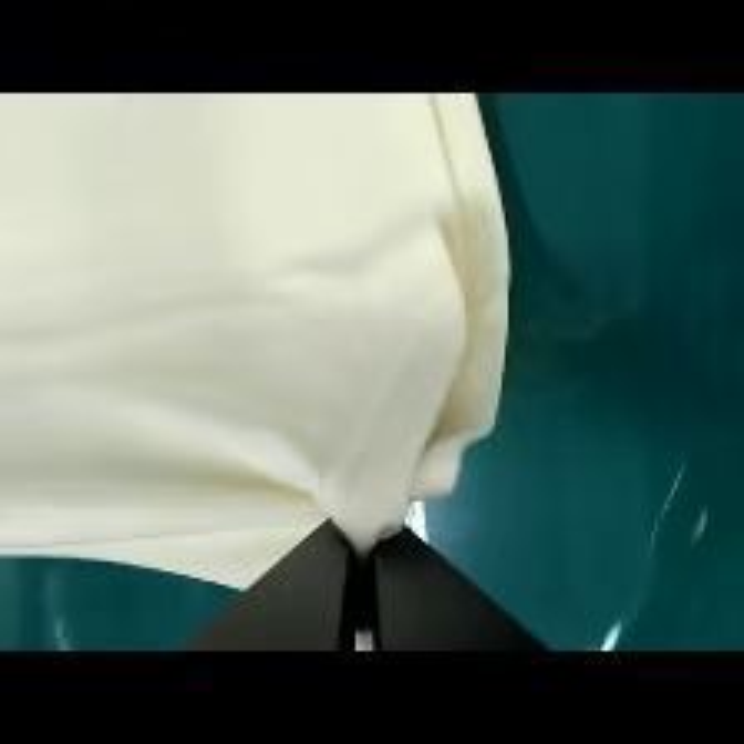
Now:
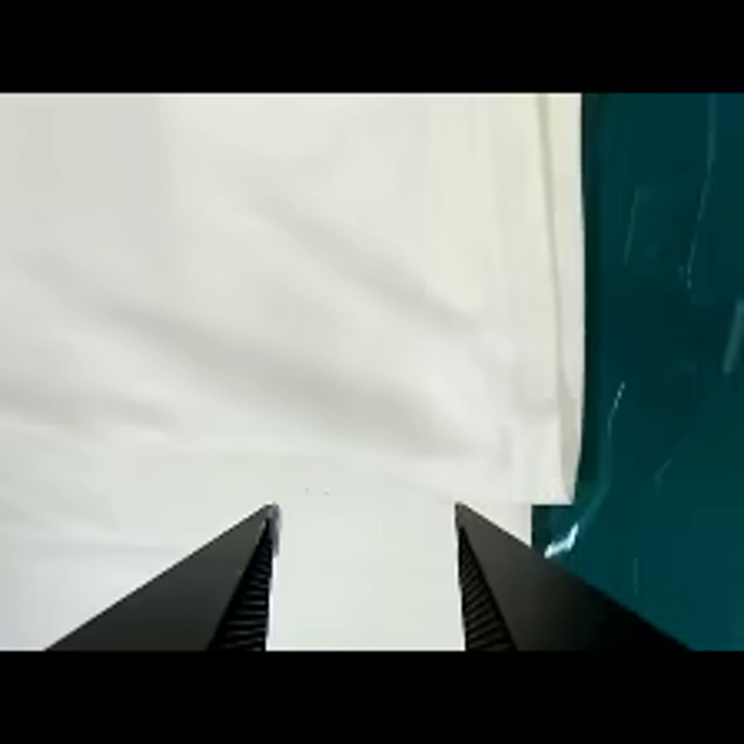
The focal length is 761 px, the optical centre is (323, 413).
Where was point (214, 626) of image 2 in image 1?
on the gripper
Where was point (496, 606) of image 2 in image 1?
on the gripper
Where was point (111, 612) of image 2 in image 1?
on the gripper
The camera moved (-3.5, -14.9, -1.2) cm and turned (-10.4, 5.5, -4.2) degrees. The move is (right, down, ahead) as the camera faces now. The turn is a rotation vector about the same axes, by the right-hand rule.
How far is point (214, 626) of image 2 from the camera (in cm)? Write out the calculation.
Same point in image 1: it moves with the camera, so can't triangulate
Estimated depth ≈ 12.1 cm
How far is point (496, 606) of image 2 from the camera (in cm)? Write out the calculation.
Same point in image 1: it moves with the camera, so can't triangulate
Estimated depth ≈ 12.9 cm
